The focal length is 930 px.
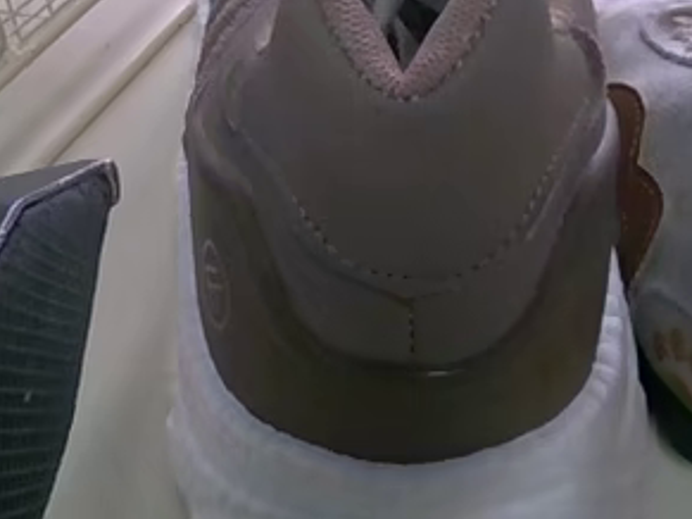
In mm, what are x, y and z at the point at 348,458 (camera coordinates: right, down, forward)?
(0, 24, 116)

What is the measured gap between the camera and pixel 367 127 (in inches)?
3.58

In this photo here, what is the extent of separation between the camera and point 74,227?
90 mm

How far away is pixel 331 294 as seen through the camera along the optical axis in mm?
99

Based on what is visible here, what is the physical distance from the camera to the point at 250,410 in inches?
4.74

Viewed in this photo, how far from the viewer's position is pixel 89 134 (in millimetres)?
240

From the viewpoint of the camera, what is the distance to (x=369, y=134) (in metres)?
0.091

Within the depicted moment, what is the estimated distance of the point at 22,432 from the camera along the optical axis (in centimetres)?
7.7

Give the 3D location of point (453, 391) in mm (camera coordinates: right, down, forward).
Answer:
(12, 15, 107)

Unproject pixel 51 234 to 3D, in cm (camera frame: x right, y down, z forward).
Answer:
(-2.7, -0.2, 8.4)

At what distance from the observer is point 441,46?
9.1cm

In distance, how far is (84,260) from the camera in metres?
0.094

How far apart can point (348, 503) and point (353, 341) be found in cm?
2.5
